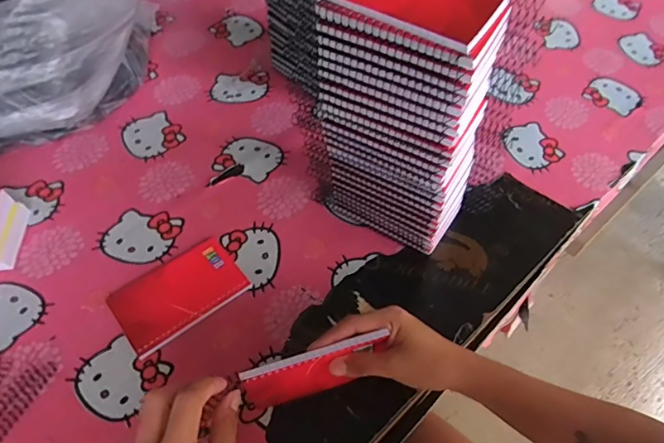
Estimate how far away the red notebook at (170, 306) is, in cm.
51.4
